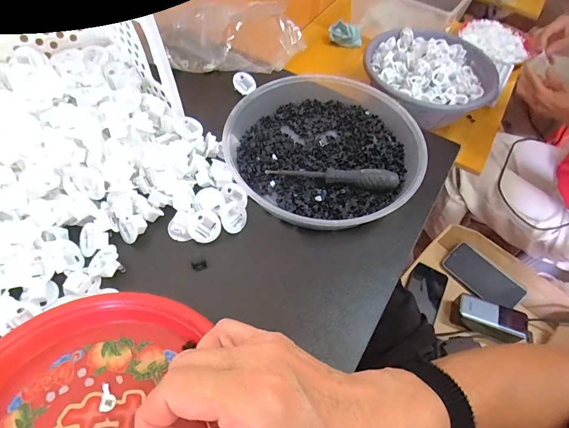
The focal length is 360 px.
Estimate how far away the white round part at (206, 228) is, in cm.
37.1
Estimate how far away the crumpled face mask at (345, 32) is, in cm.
101.4
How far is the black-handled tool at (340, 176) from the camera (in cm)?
40.4
